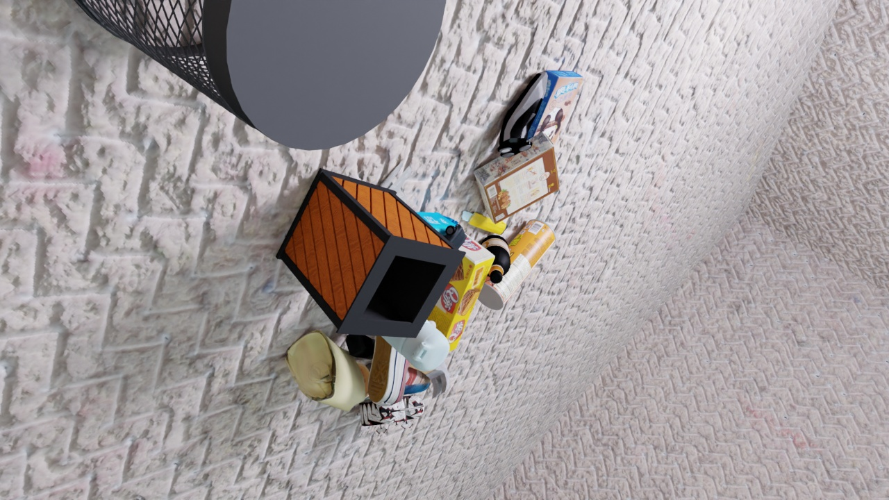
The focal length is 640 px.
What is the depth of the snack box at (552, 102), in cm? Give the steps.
Edge pixels: (574, 71), (553, 143)
Physical size across the view ~ 13.6 cm
Size in pixels = sqrt((574 - 553)**2 + (143 - 71)**2) = 75 px
Depth = focal length * physical size / size in pixels = 640 * 13.6 / 75 = 116.1 cm
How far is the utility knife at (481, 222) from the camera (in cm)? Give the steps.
Edge pixels: (461, 215), (504, 229)
Physical size across the view ~ 9.0 cm
Size in pixels = sqrt((504 - 461)**2 + (229 - 215)**2) = 45 px
Depth = focal length * physical size / size in pixels = 640 * 9.0 / 45 = 128.0 cm
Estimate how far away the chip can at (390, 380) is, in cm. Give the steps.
Edge pixels: (366, 395), (427, 374)
Physical size across the view ~ 12.8 cm
Size in pixels = sqrt((427 - 366)**2 + (395 - 374)**2) = 65 px
Depth = focal length * physical size / size in pixels = 640 * 12.8 / 65 = 126.0 cm
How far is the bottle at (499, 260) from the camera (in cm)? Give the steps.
Edge pixels: (489, 234), (501, 281)
Physical size across the view ~ 9.1 cm
Size in pixels = sqrt((501 - 489)**2 + (281 - 234)**2) = 49 px
Depth = focal length * physical size / size in pixels = 640 * 9.1 / 49 = 118.9 cm
